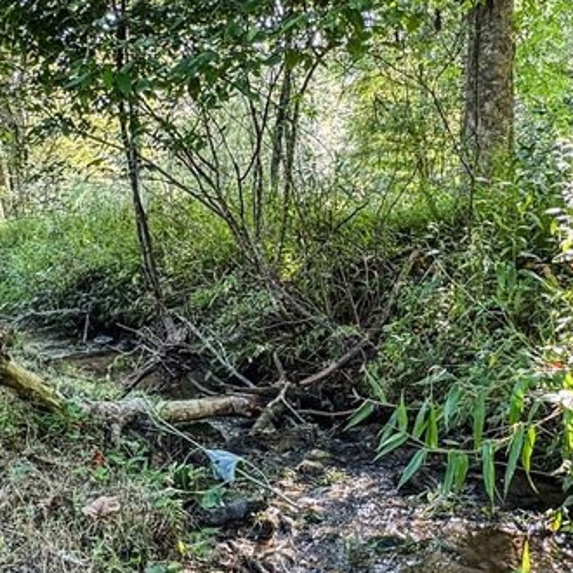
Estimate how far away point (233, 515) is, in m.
2.51
